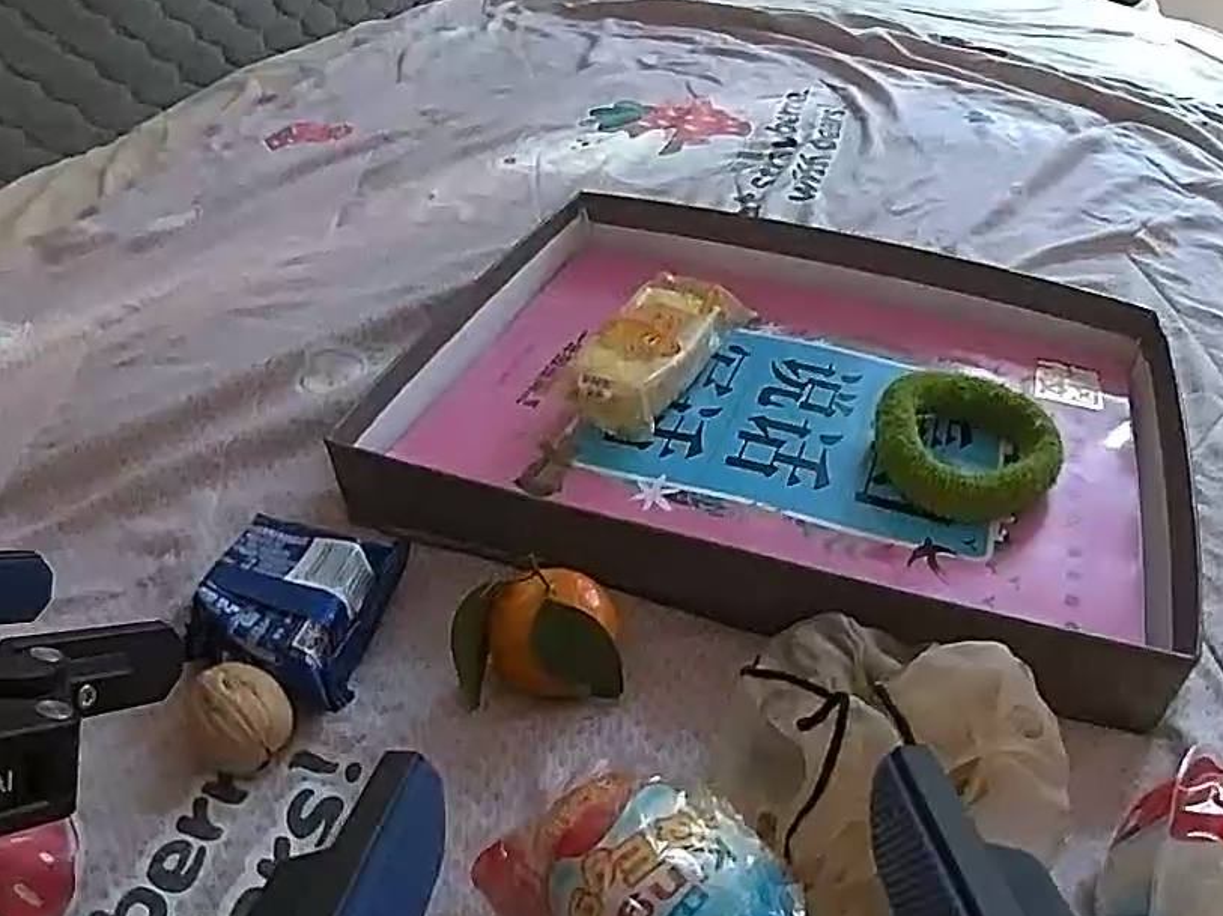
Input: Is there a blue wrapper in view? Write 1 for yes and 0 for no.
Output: 1
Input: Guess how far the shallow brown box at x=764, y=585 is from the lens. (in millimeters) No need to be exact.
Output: Around 275 millimeters.
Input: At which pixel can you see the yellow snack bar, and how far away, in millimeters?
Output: x=659, y=352, 355 millimeters
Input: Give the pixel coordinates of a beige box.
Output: I don't see the beige box anywhere in the frame.
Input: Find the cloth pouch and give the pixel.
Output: x=987, y=727
